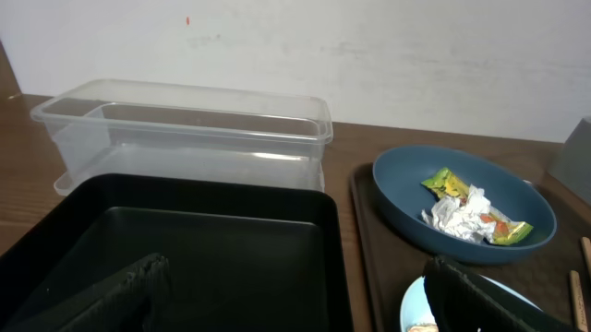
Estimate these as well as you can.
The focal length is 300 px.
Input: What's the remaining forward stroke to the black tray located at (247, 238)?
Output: 18.4 centimetres
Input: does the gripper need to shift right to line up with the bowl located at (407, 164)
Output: Yes
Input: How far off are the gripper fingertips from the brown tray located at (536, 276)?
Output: 33.7 centimetres
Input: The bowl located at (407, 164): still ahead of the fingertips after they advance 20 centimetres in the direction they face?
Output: Yes
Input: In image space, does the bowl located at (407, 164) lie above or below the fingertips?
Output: Above
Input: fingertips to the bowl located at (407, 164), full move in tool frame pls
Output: Right 16.1 centimetres, then down 11.8 centimetres, then forward 32.6 centimetres
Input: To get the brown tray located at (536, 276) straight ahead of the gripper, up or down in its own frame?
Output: Down
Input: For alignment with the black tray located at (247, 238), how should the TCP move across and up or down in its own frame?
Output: Left 5.4 centimetres, then down 13.8 centimetres
